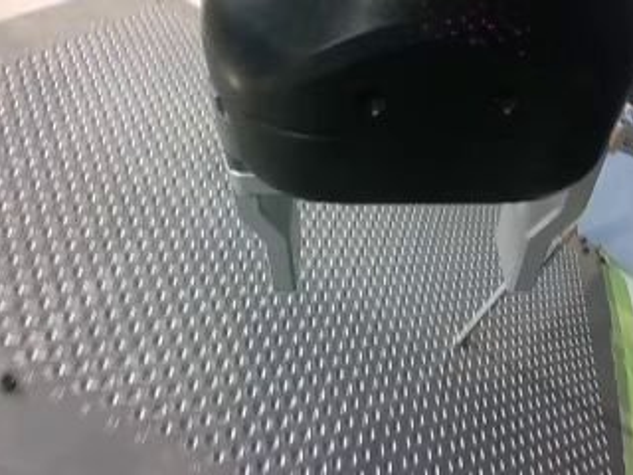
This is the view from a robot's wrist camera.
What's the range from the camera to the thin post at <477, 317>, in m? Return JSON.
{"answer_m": 0.593}
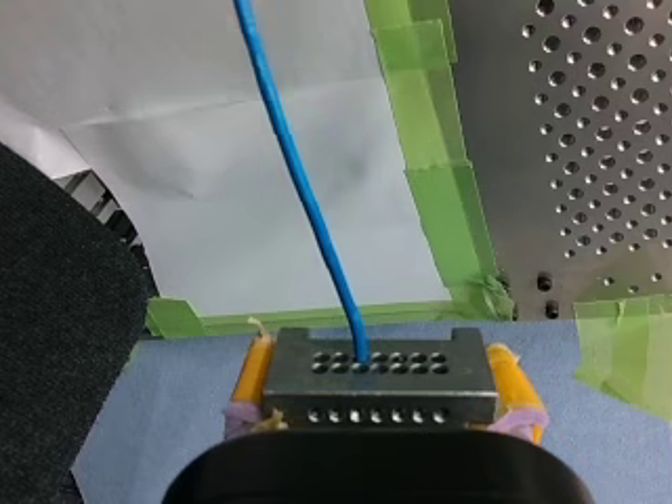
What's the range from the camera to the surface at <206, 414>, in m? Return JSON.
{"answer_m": 0.692}
